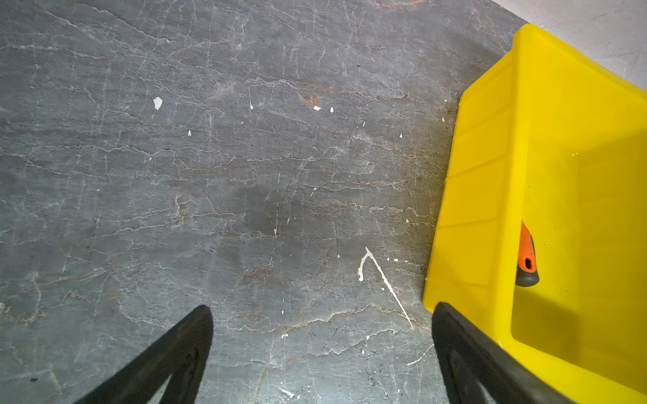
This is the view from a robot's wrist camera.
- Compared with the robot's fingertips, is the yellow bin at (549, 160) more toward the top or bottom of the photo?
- top
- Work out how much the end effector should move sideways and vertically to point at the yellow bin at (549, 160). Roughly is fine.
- 259 mm right, 5 mm up
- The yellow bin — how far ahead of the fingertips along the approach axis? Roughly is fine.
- 181 mm
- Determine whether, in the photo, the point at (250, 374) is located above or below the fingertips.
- below
